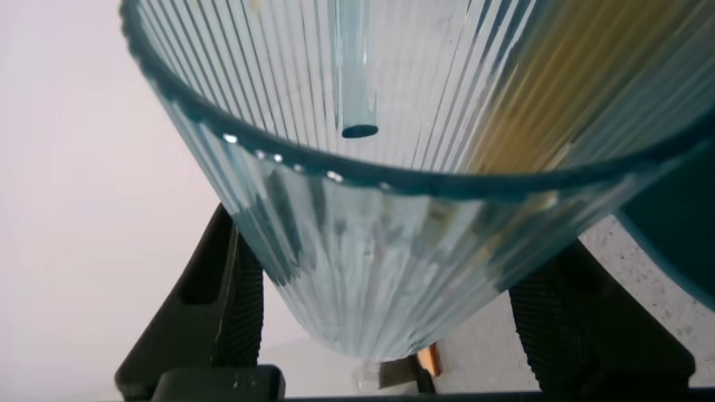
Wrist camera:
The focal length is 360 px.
Compute the depth of the spot at 110,79 in camera coordinates. Reply in plain English. Answer: Measured from the camera, the spot at 110,79 is 16.6 inches away.
Depth ordering question: the spot at 122,232 in front of the spot at 584,366 relative to the camera? (Y/N) Answer: N
Work out how far the spot at 415,377 is from the camera's viewpoint. Reply in plain English. Answer: The camera sees the spot at 415,377 at a depth of 39.7 inches.
which of the spot at 130,293 and the spot at 663,198 does the camera see from farther away
Reply in plain English. Answer: When the spot at 130,293 and the spot at 663,198 are compared by camera distance, the farther is the spot at 130,293.
how far away is the spot at 65,265 from the camera in this shot
Reply in plain English. Answer: The spot at 65,265 lies at roughly 23.3 inches from the camera.
Find the distance between the spot at 122,232 and the spot at 584,366. Reply in plain English. Answer: The 3D distance between the spot at 122,232 and the spot at 584,366 comes to 25.5 inches.
